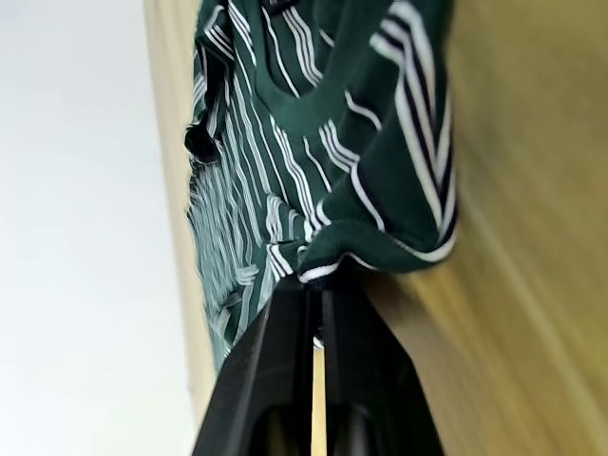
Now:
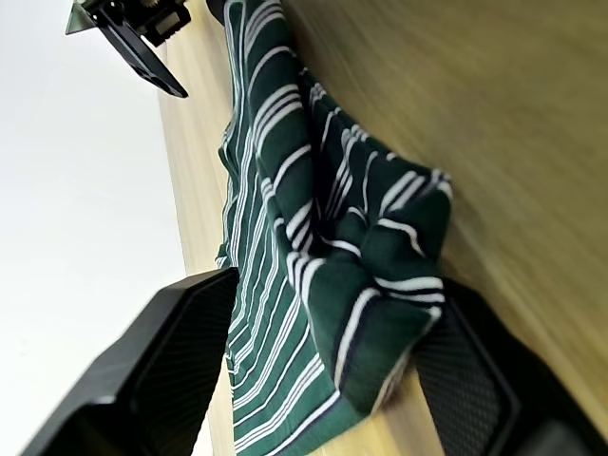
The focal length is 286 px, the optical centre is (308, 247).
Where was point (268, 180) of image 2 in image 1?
moved
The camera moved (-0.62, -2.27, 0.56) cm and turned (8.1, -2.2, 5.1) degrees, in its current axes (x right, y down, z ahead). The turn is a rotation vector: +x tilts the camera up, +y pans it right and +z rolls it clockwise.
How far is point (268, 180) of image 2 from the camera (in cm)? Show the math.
Match in image 1: it moved, so can't triangulate
Depth ≈ 12.7 cm
